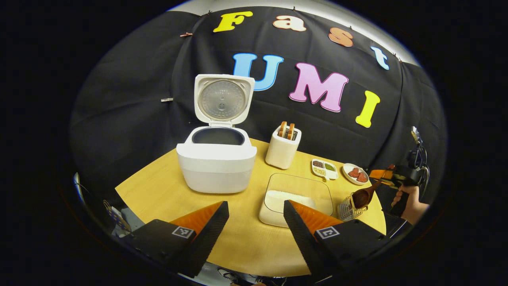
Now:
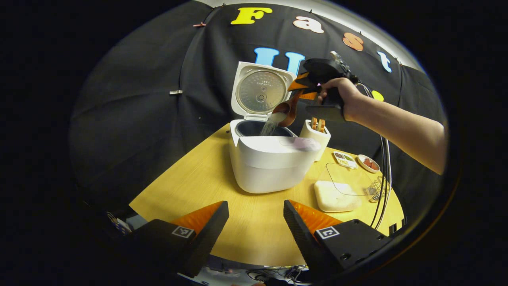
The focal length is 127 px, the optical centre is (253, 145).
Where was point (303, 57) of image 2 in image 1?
[282, 59]
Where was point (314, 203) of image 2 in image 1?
[258, 212]
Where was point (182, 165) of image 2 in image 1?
[158, 163]
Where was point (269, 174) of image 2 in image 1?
[200, 176]
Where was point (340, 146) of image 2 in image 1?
[325, 154]
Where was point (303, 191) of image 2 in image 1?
[252, 197]
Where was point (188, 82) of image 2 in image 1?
[178, 89]
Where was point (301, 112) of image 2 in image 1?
[281, 117]
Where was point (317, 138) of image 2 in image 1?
[281, 145]
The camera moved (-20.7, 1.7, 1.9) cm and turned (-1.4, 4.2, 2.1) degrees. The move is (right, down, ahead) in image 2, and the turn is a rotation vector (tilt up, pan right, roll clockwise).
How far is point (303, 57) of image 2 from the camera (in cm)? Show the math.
Match in image 1: (282, 59)
Lens distortion: too large to triangulate
Estimated depth: about 57.8 cm
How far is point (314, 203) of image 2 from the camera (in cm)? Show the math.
Match in image 1: (258, 212)
Lens distortion: too large to triangulate
Estimated depth: about 35.1 cm
